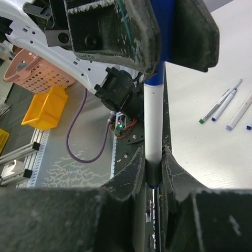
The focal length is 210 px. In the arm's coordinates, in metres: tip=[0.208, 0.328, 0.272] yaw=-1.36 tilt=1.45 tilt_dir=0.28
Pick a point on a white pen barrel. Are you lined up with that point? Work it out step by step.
White pen barrel: pixel (153, 115)
Where the gripper would land if it went straight down: (232, 206)
Error right in the picture ≈ 0.026 m (as if seen from straight overhead; perspective puts the point's pixel left of the landing spot)
Error up in the picture ≈ -0.007 m (as if seen from straight overhead; perspective puts the point's pixel above the landing spot)
Picture right, in the arm's axes = (cos(yaw), sin(yaw)) = (cos(-1.36), sin(-1.36)) = (0.209, -0.978)
Picture up, in the arm's axes = (-sin(yaw), cos(yaw)) = (0.978, 0.209)
Move = error right × picture right + error up × picture up = 0.026 × (0.209, -0.978) + (-0.007) × (0.978, 0.209) = (-0.001, -0.027) m
New position = tip + move = (0.208, 0.328) + (-0.001, -0.027) = (0.207, 0.301) m
Distance to move = √((-0.001)² + (-0.027)²) = 0.027 m
Lined up (within 0.02 m)? 0.027 ≥ 0.02, so no
